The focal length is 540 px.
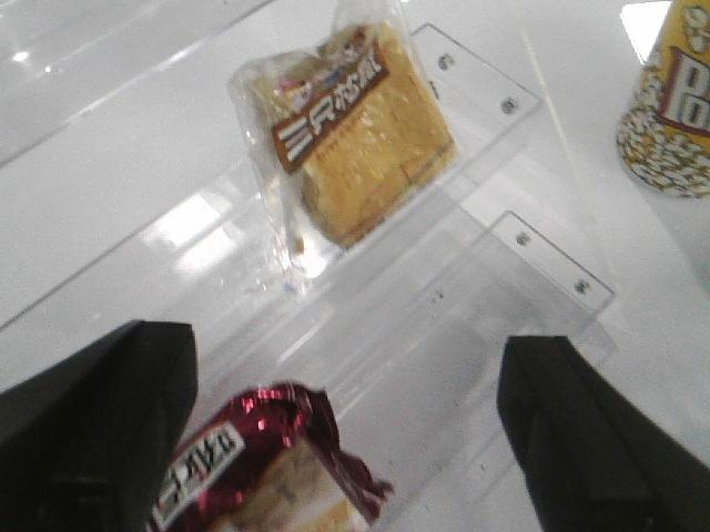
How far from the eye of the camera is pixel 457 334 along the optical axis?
344 millimetres

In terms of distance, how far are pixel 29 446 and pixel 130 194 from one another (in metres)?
0.369

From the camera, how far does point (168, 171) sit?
420mm

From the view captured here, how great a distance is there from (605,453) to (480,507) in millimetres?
251

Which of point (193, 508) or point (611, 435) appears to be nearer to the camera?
point (611, 435)

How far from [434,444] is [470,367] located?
0.169 feet

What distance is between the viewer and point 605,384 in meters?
0.091

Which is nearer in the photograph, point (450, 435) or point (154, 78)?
point (450, 435)

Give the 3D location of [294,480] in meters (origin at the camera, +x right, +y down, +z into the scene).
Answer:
(-0.023, 0.090, 0.207)

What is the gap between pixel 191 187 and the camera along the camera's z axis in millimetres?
411

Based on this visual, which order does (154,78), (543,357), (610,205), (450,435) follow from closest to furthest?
1. (543,357)
2. (450,435)
3. (610,205)
4. (154,78)

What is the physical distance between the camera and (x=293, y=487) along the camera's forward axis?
208 millimetres

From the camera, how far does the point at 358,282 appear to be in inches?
14.34

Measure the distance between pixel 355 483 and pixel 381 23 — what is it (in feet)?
0.644

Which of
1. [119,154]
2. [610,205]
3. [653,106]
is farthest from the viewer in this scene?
[119,154]

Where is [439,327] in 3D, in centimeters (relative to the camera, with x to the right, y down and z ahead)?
(5.3, 5.5, 34.6)

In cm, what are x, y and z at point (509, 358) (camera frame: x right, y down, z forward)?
(2.9, 2.2, 10.4)

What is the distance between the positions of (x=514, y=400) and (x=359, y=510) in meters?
0.181

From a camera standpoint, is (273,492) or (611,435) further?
(273,492)

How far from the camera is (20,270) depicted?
382 millimetres

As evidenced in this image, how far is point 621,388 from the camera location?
324 mm

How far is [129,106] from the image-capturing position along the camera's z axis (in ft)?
1.487

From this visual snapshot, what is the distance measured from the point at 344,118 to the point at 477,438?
0.204m
